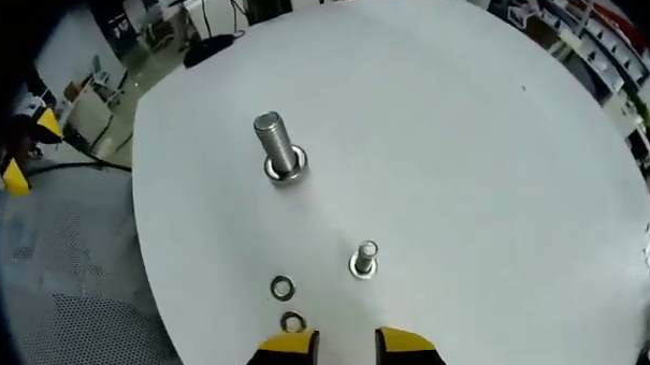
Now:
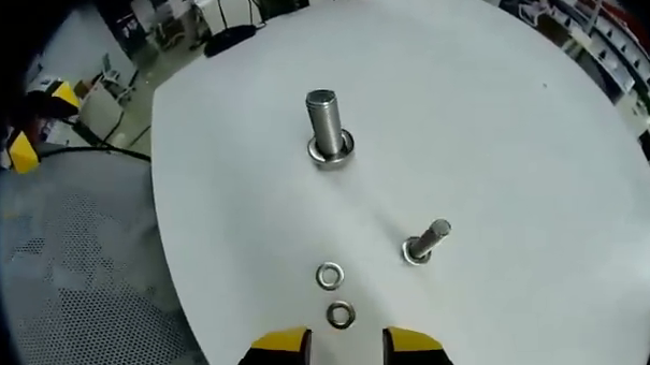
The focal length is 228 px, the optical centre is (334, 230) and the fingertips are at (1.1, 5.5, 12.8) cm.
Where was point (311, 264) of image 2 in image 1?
[267, 276]
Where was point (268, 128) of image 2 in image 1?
[233, 144]
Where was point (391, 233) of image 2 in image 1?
[340, 247]
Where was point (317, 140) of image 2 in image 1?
[271, 159]
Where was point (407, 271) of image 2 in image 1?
[354, 282]
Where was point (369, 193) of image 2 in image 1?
[321, 208]
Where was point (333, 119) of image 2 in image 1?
[283, 140]
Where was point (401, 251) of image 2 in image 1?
[348, 264]
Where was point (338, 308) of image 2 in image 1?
[291, 318]
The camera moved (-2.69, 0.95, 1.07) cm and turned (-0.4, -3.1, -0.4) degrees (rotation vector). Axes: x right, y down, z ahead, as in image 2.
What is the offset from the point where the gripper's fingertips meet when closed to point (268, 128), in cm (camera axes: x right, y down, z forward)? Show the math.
In image 1: (233, 144)
Lens distortion: too large to triangulate
Depth by eye: about 20.5 cm
Right of the camera: about -6.6 cm
Down from the camera: about -10.2 cm
From the fingertips = (right, down, depth) - fingertips = (-6.6, -10.2, 20.5) - (1.1, 5.5, 12.8) = (-7.7, -15.7, 7.7) cm
Between the fingers? no
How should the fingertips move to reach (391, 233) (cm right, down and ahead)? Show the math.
In image 1: (340, 247)
Lens distortion: small
Corrected for the turn = (340, 247) rotated by (0.4, 3.1, 0.4) degrees = (352, 246)
Shift in x = 352 - 391 = -39 px
Pixels from centre = 352 - 334 = 18 px
Depth = (focal length * move right - pixels from centre * move ahead) / shift = (228 * (-2.69) - 18 * 1.07) / (-39) = (-613.32 - 19.26) / (-39) = -632.58 / (-39) = 16.2 cm
Right of the camera: about 4.2 cm
Down from the camera: about 0.2 cm
From the fingertips = (right, down, depth) - fingertips = (4.2, 0.2, 16.2) - (1.1, 5.5, 12.8) = (3.1, -5.3, 3.4) cm
Between the fingers? no
